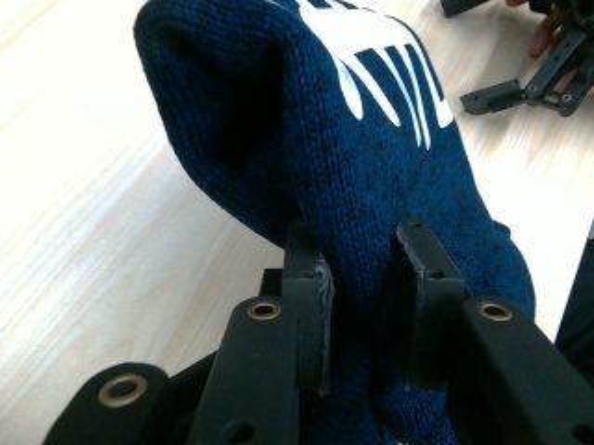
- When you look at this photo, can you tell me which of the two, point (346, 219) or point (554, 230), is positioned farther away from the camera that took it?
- Point (554, 230)
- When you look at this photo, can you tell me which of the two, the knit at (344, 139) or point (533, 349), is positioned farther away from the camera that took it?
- The knit at (344, 139)
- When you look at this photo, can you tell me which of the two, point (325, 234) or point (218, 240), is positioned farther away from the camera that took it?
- Point (218, 240)
